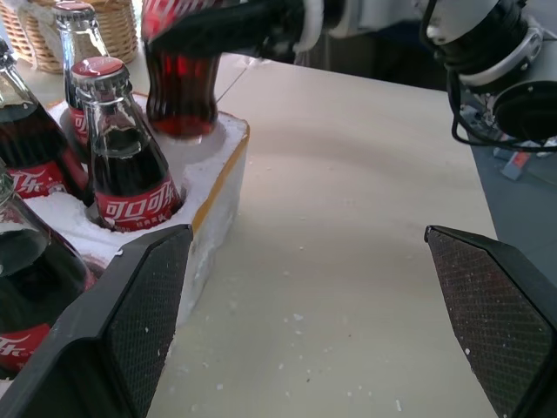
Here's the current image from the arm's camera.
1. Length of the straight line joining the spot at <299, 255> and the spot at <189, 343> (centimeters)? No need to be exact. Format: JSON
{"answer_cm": 12}
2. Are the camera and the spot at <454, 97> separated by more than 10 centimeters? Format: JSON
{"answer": true}
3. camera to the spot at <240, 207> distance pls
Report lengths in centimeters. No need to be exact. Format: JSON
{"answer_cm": 36}
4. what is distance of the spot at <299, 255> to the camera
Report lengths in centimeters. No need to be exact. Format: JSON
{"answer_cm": 32}
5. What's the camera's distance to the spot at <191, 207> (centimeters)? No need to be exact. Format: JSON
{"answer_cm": 22}
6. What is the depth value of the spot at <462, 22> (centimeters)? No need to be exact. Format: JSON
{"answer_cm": 24}
